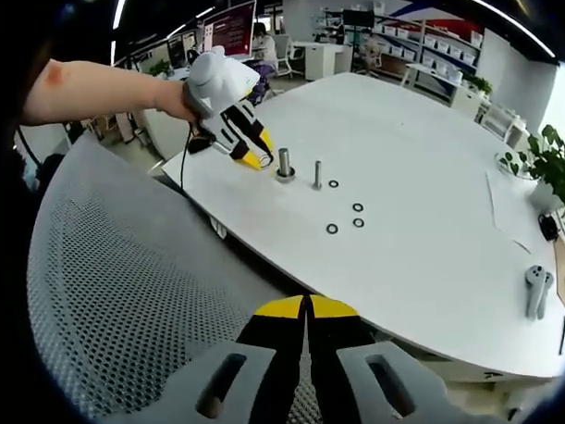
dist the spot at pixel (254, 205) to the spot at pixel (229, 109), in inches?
6.8 inches
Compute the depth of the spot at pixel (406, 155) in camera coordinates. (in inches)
15.9 inches
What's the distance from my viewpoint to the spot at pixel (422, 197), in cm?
32.3 centimetres
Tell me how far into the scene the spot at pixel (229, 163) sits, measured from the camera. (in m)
0.438 metres
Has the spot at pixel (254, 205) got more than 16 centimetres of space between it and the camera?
yep
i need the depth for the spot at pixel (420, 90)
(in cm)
311.7 centimetres
